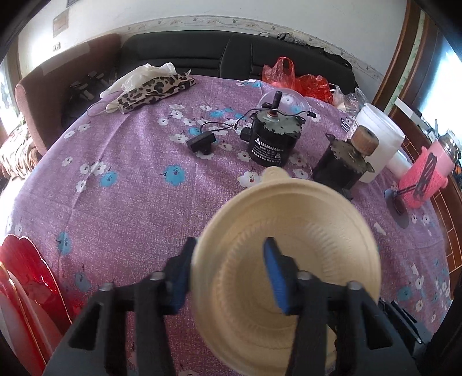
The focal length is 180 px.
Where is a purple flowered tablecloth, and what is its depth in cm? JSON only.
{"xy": [130, 188], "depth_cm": 17.4}
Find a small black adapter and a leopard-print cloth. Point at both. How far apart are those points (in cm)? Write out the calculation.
Small black adapter: pixel (202, 143), depth ≈ 20.8 cm
Leopard-print cloth: pixel (153, 90), depth ≈ 27.8 cm
Difference across the image ≈ 18.3 cm
Depth difference = 27.8 − 20.8 = 7.0 cm
Total distance = √(difference across the image² + depth difference²) = √(18.3² + 7.0²) = 19.6 cm
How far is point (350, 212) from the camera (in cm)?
11.2
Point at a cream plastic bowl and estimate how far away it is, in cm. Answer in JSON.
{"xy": [303, 246], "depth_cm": 13.1}
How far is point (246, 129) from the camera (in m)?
0.224
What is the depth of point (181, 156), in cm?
20.9
